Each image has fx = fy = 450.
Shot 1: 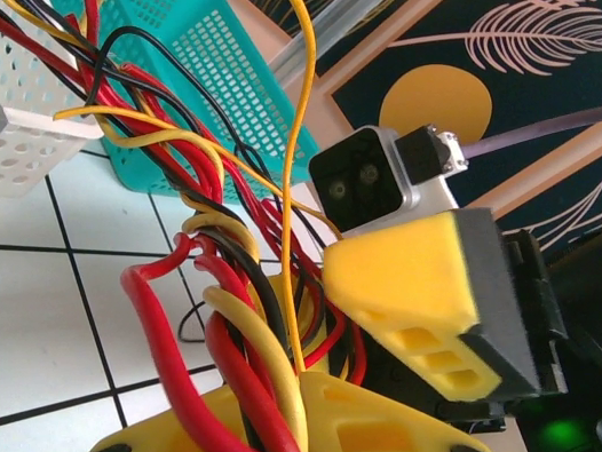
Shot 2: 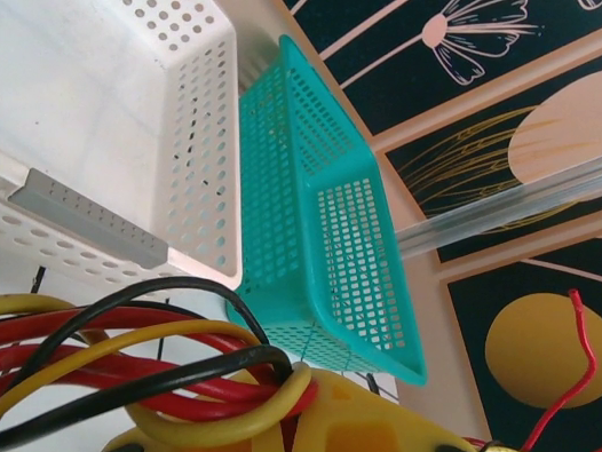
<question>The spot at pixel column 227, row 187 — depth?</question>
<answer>12.9 inches.</answer>
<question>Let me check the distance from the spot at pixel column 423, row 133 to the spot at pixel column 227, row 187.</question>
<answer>18.0 inches.</answer>
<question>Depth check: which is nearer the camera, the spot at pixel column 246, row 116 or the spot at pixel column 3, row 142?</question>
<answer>The spot at pixel column 3, row 142.</answer>
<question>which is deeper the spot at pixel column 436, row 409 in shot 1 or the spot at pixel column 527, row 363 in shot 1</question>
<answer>The spot at pixel column 436, row 409 in shot 1.</answer>
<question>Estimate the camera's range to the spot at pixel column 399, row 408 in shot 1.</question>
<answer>3.0 inches.</answer>
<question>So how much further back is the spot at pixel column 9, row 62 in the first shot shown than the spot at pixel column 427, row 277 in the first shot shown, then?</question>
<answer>7.4 inches.</answer>
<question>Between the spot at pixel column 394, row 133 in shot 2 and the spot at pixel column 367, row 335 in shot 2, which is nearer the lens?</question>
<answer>The spot at pixel column 367, row 335 in shot 2.</answer>
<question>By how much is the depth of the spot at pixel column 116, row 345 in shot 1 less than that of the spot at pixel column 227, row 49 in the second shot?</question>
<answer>5.1 inches.</answer>
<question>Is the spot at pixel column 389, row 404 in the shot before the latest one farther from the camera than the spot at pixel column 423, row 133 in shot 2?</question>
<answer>Nope.</answer>
